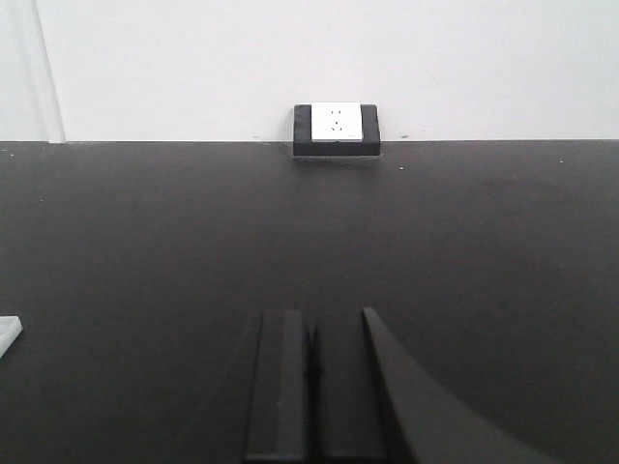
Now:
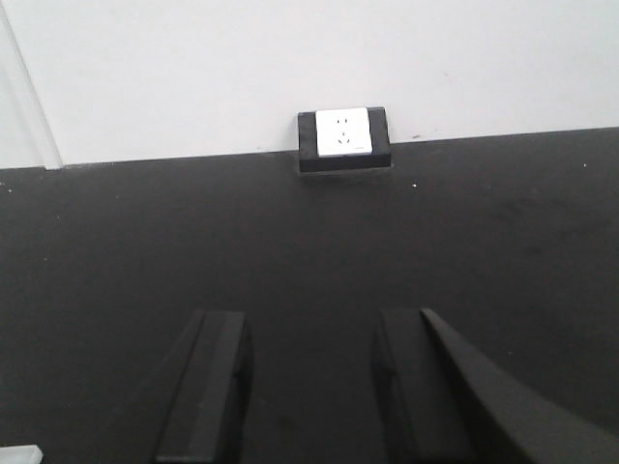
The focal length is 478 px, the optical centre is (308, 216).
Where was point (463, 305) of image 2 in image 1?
[443, 246]
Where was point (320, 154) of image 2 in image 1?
[313, 138]
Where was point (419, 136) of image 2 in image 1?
[407, 136]
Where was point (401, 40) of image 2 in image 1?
[394, 41]
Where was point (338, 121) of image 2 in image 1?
[332, 112]
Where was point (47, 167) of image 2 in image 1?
[51, 142]
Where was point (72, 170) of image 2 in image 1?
[73, 147]
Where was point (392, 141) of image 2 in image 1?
[382, 138]
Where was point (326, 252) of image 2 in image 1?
[314, 207]
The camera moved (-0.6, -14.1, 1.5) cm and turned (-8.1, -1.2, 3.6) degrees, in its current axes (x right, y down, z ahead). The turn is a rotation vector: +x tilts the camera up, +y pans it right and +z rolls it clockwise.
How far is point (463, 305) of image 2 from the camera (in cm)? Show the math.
Match in image 1: (443, 246)
Lens distortion: small
Without the rotation = (443, 246) rotated by (8.1, 1.2, -3.6) degrees = (454, 169)
Disparity in y = 169 - 305 = -136 px
Pixels from centre = 169 - 216 = -47 px
Depth = (focal length × move down - pixels from centre × move ahead) / disparity = (478 × (-14.1) - (-47) × 1.5) / (-136) = (-6739.8 - (-70.5)) / (-136) = -6669.3 / (-136) = 49.0 cm
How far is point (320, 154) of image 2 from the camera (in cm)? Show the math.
Match in image 1: (313, 138)
Lens distortion: small
Without the rotation = (313, 138) rotated by (8.1, 1.2, -3.6) degrees = (316, 66)
Disparity in y = 66 - 154 = -88 px
Pixels from centre = 66 - 216 = -150 px
Depth = (focal length × move down - pixels from centre × move ahead) / disparity = (478 × (-14.1) - (-150) × 1.5) / (-88) = (-6739.8 - (-225)) / (-88) = -6514.8 / (-88) = 74.0 cm
